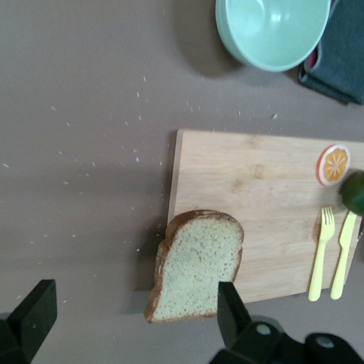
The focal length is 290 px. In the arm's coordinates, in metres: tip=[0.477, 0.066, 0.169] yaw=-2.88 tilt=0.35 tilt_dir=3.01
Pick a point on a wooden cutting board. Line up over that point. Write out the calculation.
Wooden cutting board: pixel (270, 190)
Where the gripper would land: (97, 201)
Gap right in the picture: about 0.220 m
Gap up in the picture: about -0.007 m, ignoring height (the point only appears above the landing spot because of the viewpoint)
Picture right, in the arm's axes = (cos(yaw), sin(yaw)) = (cos(-2.88), sin(-2.88)) = (-0.966, -0.259)
Picture up, in the arm's axes = (-sin(yaw), cos(yaw)) = (0.259, -0.966)
Move = gap right * picture right + gap up * picture up = 0.220 * (-0.966, -0.259) + (-0.007) * (0.259, -0.966) = (-0.214, -0.050) m
New position = tip + move = (0.477, 0.066) + (-0.214, -0.050) = (0.263, 0.016) m
Distance to move = sqrt((-0.214)^2 + (-0.050)^2) = 0.220 m
Lined up before moving (within 0.02 m)? 0.220 >= 0.02, so no
